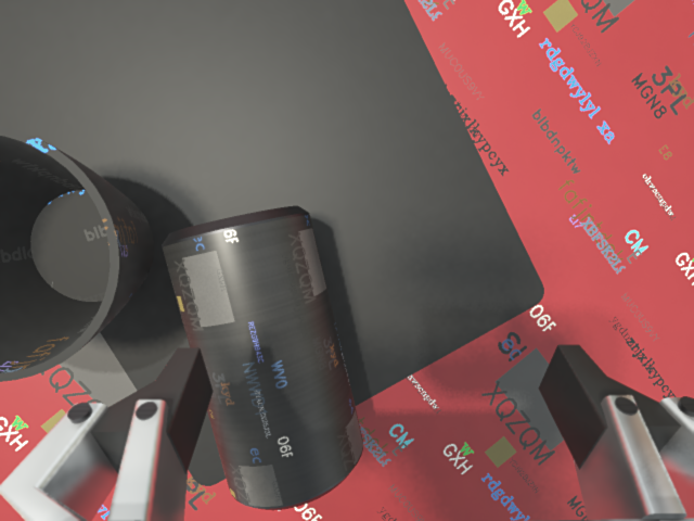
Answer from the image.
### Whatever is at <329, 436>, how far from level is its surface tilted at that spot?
approximately 37°

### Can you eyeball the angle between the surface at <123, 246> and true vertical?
approximately 7°

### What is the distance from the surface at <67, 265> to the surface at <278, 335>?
approximately 133 mm

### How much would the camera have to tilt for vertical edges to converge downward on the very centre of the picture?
approximately 6°

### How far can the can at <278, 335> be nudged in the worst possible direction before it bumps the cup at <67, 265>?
approximately 10 mm

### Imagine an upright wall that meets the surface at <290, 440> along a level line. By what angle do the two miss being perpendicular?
approximately 9°

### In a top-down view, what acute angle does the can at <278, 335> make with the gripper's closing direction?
approximately 77°

